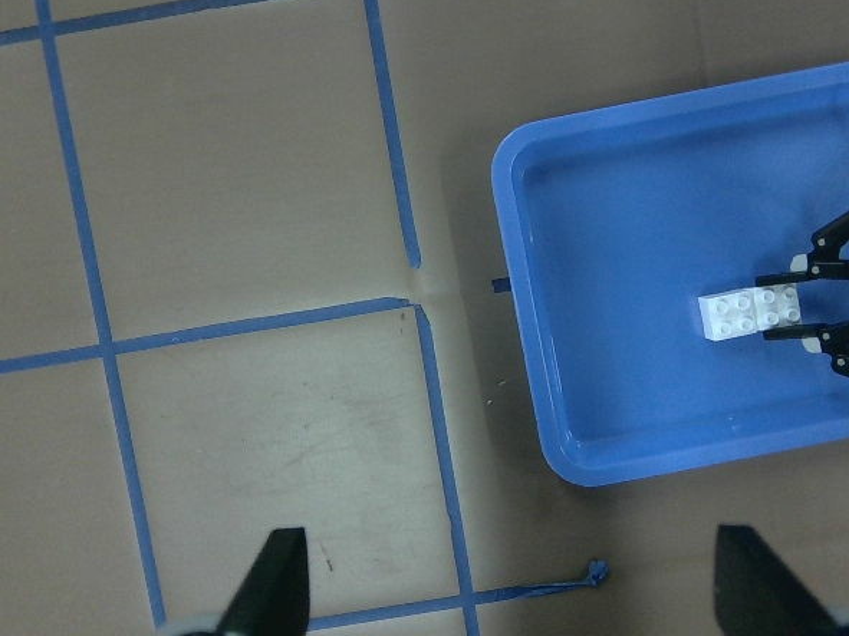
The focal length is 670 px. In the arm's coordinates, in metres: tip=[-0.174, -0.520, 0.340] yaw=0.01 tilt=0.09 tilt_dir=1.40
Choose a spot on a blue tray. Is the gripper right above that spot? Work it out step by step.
Blue tray: at (639, 208)
Going straight down, the gripper lands at: (476, 357)
Offset right in the picture: about 0.126 m
Offset up in the picture: about 0.112 m
Picture right, in the arm's axes = (cos(yaw), sin(yaw)) = (cos(0.01), sin(0.01)) = (1.000, 0.010)
Picture up, in the arm's axes = (-sin(yaw), cos(yaw)) = (-0.010, 1.000)
Move = offset right * picture right + offset up * picture up = 0.126 * (1.000, 0.010) + 0.112 * (-0.010, 1.000) = (0.125, 0.113) m
Target = tip + move = (-0.174, -0.520) + (0.125, 0.113) = (-0.049, -0.407) m
Distance to move = sqrt(0.125^2 + 0.113^2) = 0.169 m
Lined up (within 0.02 m)? 0.169 >= 0.02, so no
